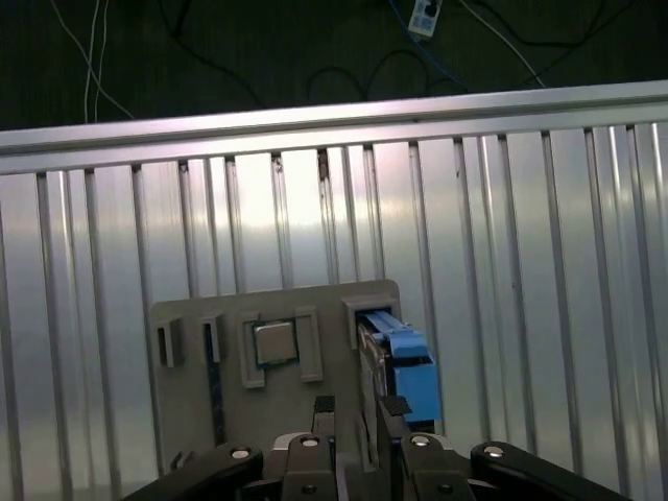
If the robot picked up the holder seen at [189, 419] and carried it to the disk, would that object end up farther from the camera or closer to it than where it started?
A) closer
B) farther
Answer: A
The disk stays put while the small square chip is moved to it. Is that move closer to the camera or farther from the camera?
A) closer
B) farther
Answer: A
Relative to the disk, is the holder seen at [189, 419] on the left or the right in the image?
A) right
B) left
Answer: B
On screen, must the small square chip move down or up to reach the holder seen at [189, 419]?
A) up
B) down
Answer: B
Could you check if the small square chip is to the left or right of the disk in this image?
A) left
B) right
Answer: A
